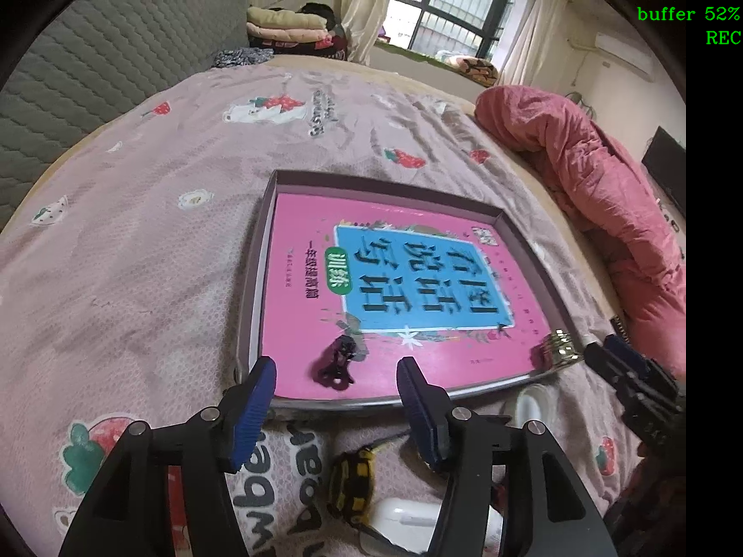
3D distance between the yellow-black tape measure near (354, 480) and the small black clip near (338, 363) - 7.3 cm
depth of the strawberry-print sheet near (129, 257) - 17.3 cm
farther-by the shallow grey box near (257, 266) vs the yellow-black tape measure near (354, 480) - 7.8 cm
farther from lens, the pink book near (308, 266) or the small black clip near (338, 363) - the pink book
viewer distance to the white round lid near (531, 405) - 16.3 cm
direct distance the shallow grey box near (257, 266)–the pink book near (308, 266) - 4.5 cm
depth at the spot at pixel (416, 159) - 37.5 cm
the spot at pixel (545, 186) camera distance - 59.2 cm
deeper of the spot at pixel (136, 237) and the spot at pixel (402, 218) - the spot at pixel (402, 218)
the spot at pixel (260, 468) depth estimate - 12.1 cm
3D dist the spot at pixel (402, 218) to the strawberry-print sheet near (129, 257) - 27.6 cm
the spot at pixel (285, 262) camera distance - 20.9 cm
